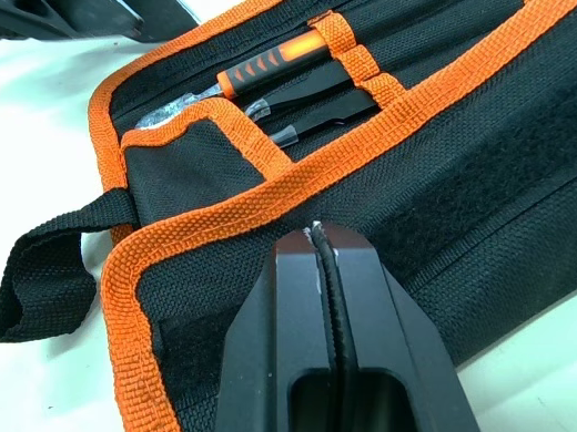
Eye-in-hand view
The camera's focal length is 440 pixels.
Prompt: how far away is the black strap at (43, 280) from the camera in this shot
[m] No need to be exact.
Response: 0.12

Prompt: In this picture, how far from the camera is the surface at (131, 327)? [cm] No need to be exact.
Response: 10

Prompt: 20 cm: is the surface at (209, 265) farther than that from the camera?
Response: no

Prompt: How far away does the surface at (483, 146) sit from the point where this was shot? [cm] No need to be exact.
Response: 10

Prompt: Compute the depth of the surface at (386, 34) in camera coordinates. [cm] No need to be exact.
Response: 14

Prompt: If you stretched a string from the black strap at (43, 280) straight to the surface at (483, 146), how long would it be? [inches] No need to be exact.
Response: 5

